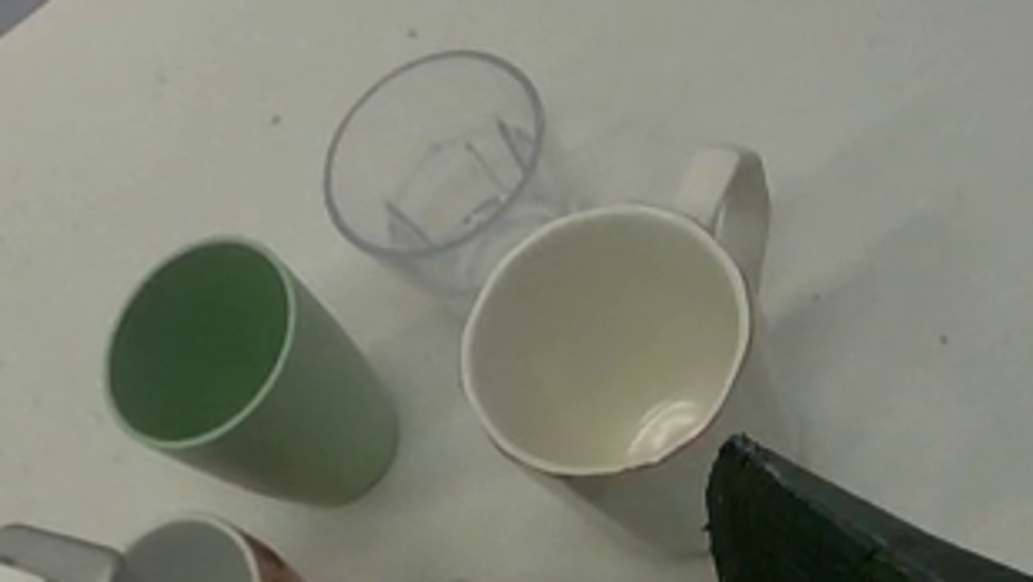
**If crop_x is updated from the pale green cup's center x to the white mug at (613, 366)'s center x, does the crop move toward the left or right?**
right

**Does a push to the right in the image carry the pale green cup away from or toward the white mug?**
toward

